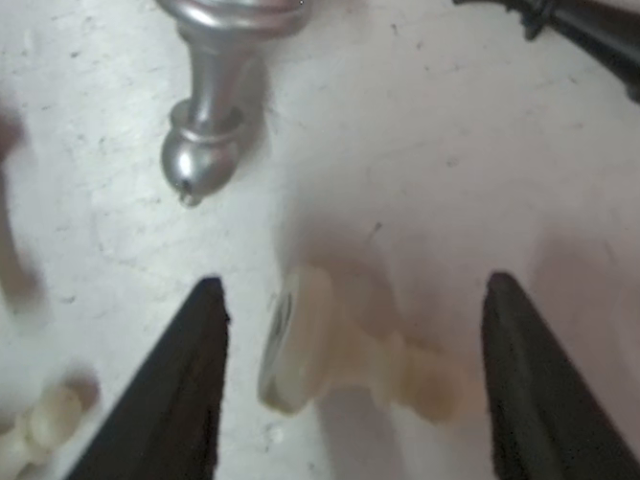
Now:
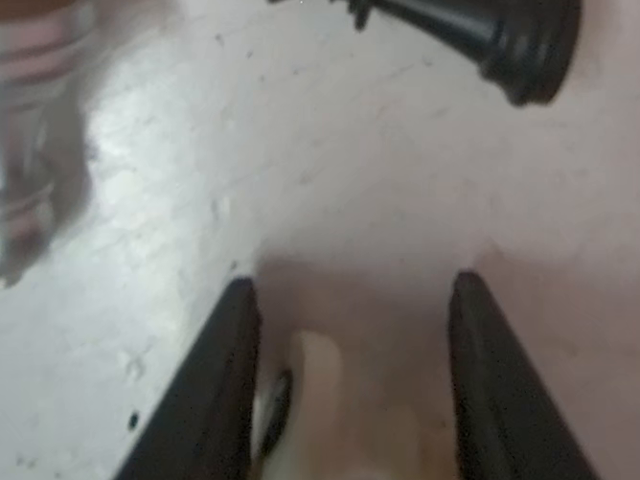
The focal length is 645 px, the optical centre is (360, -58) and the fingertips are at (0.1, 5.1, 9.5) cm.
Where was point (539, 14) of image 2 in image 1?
out of view
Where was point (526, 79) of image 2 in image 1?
out of view
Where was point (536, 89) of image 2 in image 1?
out of view
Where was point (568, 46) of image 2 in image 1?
out of view
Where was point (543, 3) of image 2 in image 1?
out of view
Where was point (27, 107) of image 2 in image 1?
[249, 55]
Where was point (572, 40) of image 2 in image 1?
out of view
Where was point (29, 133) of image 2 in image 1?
[240, 77]
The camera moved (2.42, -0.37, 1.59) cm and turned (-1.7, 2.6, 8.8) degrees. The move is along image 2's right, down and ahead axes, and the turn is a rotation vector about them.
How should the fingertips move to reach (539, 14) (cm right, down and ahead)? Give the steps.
In image 1: out of view, so can't triangulate
Depth ≈ 8.2 cm
Right of the camera = (x - centre x) × depth / focal length = (539 - 360) × 8.2 / 645 = 2.3 cm
Down from the camera = (y - centre y) × depth / focal length = (14 - (-58)) × 8.2 / 645 = 0.9 cm
From the fingertips = (right, down, depth) - fingertips = (2.3, 0.9, 8.2) - (0.1, 5.1, 9.5) = (2.2, -4.2, -1.3) cm
Between the fingers? no
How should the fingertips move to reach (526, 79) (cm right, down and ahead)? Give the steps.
In image 1: out of view, so can't triangulate
Depth ≈ 8.4 cm
Right of the camera = (x - centre x) × depth / focal length = (526 - 360) × 8.4 / 645 = 2.2 cm
Down from the camera = (y - centre y) × depth / focal length = (79 - (-58)) × 8.4 / 645 = 1.8 cm
From the fingertips = (right, down, depth) - fingertips = (2.2, 1.8, 8.4) - (0.1, 5.1, 9.5) = (2.1, -3.3, -1.1) cm
Between the fingers? no
